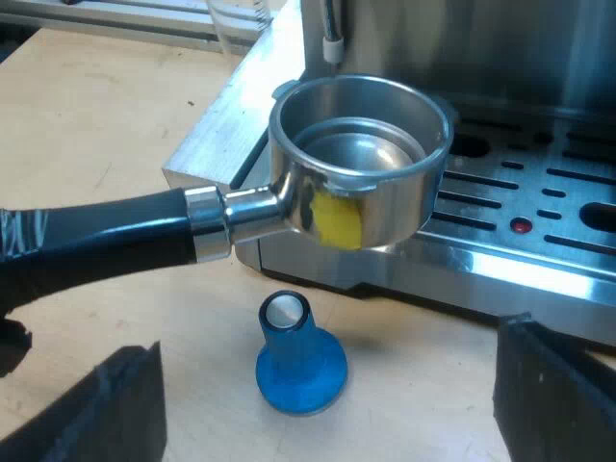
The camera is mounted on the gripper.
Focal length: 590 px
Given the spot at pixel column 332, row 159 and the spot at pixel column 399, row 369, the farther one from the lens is the spot at pixel column 399, row 369.
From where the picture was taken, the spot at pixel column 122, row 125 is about 0.490 metres away.
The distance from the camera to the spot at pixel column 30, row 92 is 0.536 metres.
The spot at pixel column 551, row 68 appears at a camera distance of 0.338 metres.
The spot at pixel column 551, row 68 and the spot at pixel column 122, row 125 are 0.331 metres apart.
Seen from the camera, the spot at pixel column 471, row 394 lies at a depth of 0.314 metres.
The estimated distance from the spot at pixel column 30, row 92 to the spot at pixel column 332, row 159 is 0.429 metres.
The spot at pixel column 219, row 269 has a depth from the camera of 0.385 metres.
